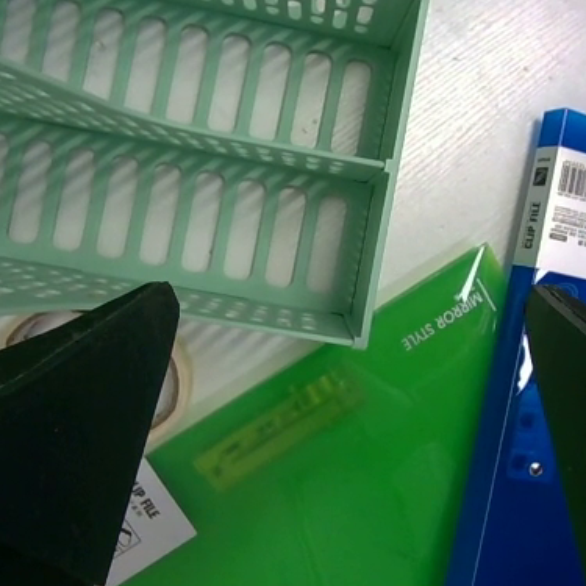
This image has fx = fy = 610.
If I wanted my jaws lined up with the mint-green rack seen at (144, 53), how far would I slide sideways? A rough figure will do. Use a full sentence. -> Compared with the fingertips, the mint-green rack seen at (144, 53) sits off to the side by 12 cm left.
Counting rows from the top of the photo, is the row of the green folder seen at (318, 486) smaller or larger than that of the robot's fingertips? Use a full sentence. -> The row number is larger for the green folder seen at (318, 486).
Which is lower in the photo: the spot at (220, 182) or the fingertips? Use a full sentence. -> The fingertips are lower in the photo.
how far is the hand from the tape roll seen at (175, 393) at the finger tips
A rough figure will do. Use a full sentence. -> The distance from the fingertips to the tape roll seen at (175, 393) is 23 cm.
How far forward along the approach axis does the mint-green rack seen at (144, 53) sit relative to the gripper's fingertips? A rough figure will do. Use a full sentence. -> In the gripper's forward direction, the gap from the tips to the mint-green rack seen at (144, 53) measures 21 cm.
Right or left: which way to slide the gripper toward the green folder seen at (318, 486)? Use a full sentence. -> Aligning the TCP with the green folder seen at (318, 486) requires a shift to the left.
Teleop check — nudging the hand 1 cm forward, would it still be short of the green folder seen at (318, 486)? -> Yep.
